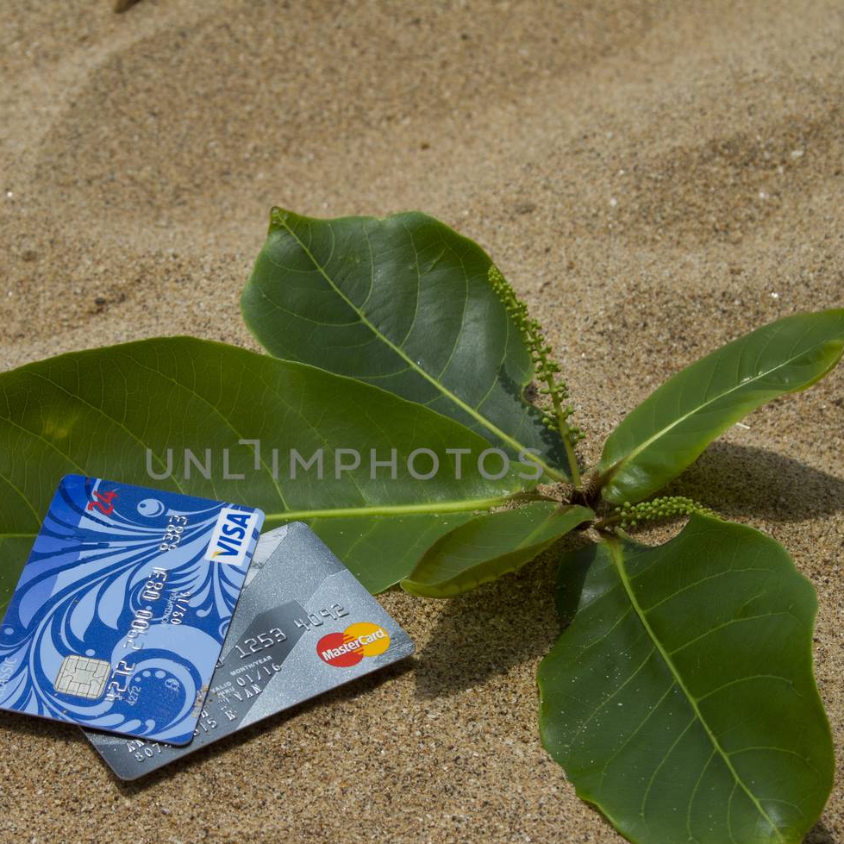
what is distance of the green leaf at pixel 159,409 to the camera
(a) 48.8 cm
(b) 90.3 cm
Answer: a
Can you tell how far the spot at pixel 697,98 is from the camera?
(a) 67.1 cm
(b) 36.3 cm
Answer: a
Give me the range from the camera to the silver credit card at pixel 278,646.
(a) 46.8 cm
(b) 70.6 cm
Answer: a
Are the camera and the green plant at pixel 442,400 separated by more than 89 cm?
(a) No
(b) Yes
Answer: a
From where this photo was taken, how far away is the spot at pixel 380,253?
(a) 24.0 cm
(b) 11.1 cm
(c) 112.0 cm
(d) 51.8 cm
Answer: d
